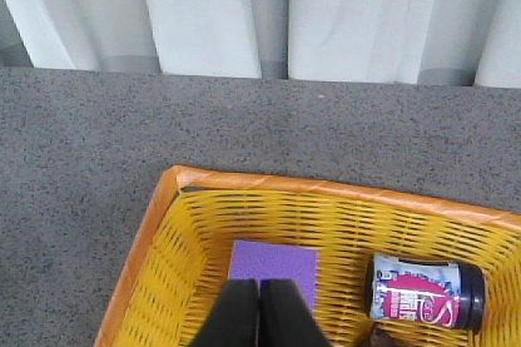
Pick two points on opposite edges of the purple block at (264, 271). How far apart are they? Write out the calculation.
True span: about 5.9 cm
Opposite edges: (231, 266), (316, 280)
Span in the image = sqrt((316 - 231)^2 + (280 - 266)^2) = 86 px
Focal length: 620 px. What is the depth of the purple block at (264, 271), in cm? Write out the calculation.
Depth = focal length * true span / span in the image = 620 * 5.9 / 86 = 42.5 cm
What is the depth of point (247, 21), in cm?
55.3
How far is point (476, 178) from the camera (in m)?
0.538
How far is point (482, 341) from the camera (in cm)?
44.0
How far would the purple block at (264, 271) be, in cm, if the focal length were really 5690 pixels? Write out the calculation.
Depth = focal length * true span / span in the image = 5690 * 5.9 / 86 = 390.4 cm
